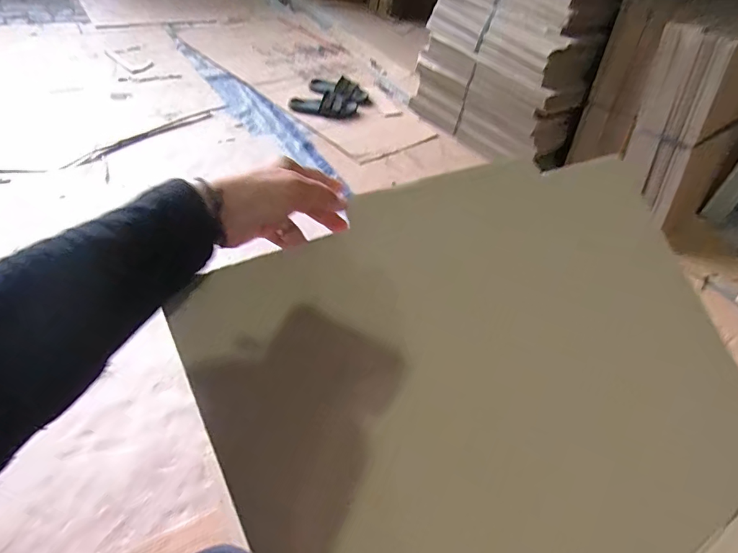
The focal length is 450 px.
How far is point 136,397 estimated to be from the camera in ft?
2.820

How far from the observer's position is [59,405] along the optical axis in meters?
0.268

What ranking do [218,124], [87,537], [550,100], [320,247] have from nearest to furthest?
[320,247]
[87,537]
[550,100]
[218,124]

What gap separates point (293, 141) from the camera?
154.7cm

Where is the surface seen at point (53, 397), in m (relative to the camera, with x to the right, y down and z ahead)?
(-0.188, 0.072, 0.265)

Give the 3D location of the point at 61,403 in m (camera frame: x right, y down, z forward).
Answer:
(-0.185, 0.077, 0.268)

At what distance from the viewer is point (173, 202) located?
0.307 m

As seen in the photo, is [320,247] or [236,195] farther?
[320,247]

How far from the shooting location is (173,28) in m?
2.105

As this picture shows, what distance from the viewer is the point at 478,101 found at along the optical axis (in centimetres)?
154.2

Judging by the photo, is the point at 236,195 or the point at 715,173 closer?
the point at 236,195

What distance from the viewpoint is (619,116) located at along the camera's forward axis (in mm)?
1306

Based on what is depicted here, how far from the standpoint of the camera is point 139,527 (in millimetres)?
714

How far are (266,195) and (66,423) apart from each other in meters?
0.748

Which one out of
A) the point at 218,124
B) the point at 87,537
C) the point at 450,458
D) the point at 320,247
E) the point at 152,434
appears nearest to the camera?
the point at 320,247

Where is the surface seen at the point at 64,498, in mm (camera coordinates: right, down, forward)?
(-492, 359, 718)

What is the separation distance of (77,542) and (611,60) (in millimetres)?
1643

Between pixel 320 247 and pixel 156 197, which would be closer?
pixel 156 197

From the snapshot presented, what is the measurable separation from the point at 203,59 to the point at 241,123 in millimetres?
566

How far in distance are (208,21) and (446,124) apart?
140.1 centimetres

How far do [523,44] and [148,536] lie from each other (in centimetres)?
152.9

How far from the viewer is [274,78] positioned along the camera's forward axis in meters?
1.906

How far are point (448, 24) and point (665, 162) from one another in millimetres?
838
